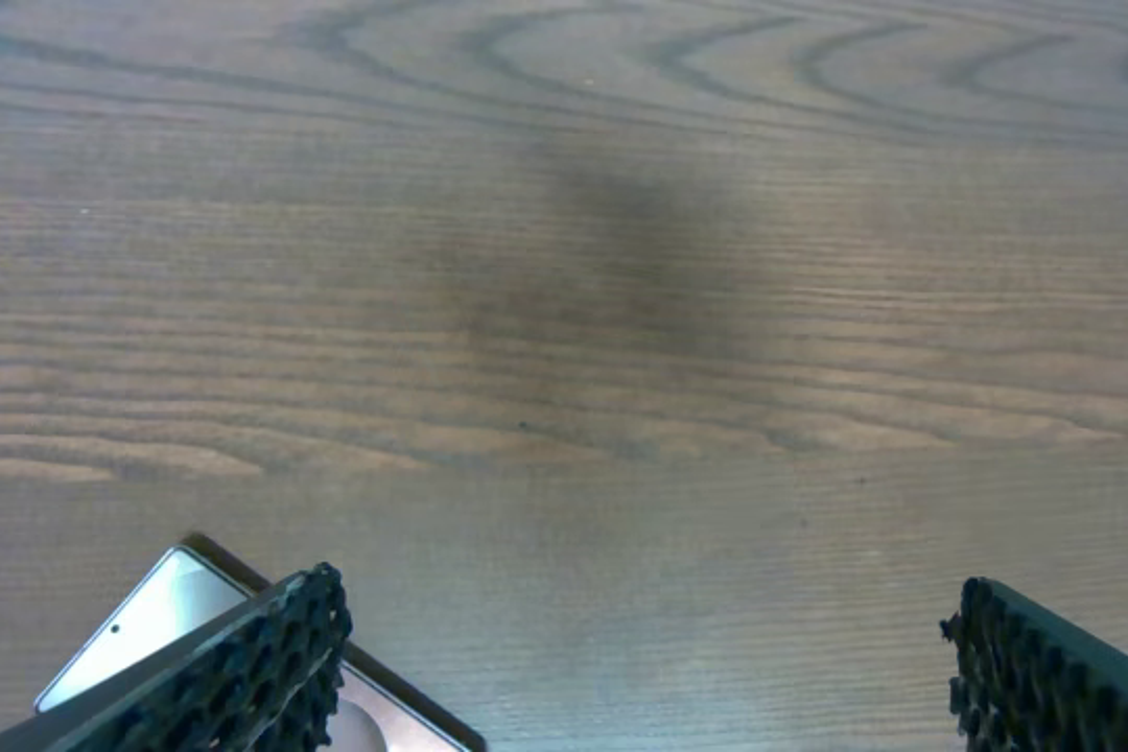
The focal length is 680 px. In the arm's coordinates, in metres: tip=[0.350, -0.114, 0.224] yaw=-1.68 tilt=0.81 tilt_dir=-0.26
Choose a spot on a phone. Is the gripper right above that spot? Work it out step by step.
Phone: pixel (389, 719)
Going straight down, the gripper lands at: (581, 619)
Offset right in the picture ≈ -0.077 m
Offset up in the picture ≈ -0.041 m
Picture right, in the arm's axes = (cos(yaw), sin(yaw)) = (cos(-1.68), sin(-1.68)) = (-0.109, -0.994)
Picture up, in the arm's axes = (-sin(yaw), cos(yaw)) = (0.994, -0.109)
Move = offset right × picture right + offset up × picture up = -0.077 × (-0.109, -0.994) + (-0.041) × (0.994, -0.109) = (-0.032, 0.081) m
Goal = tip + move = (0.350, -0.114) + (-0.032, 0.081) = (0.318, -0.033) m
Length of the move = √((-0.032)² + 0.081²) = 0.087 m
Lined up (within 0.02 m)? 0.087 ≥ 0.02, so no
